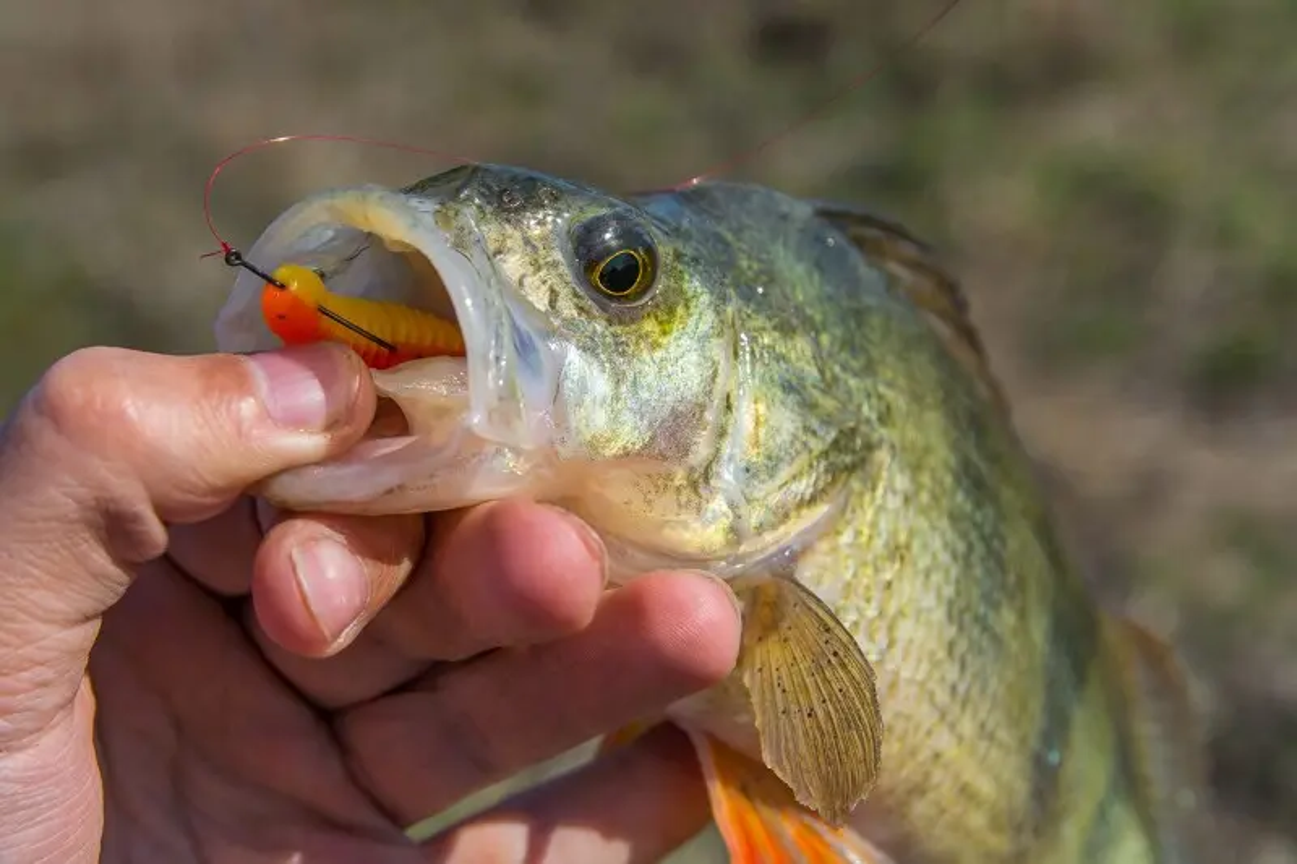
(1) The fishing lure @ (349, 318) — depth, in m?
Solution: Approx. 0.251 m.
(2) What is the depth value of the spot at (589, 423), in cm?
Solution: Approx. 26.3 cm.
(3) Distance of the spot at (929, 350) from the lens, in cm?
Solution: Approx. 33.1 cm.
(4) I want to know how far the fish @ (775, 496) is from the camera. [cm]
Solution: Approx. 29.3 cm.
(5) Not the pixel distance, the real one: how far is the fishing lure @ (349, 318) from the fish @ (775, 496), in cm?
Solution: Approx. 7.9 cm.
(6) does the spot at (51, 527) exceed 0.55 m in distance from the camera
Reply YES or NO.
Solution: NO.
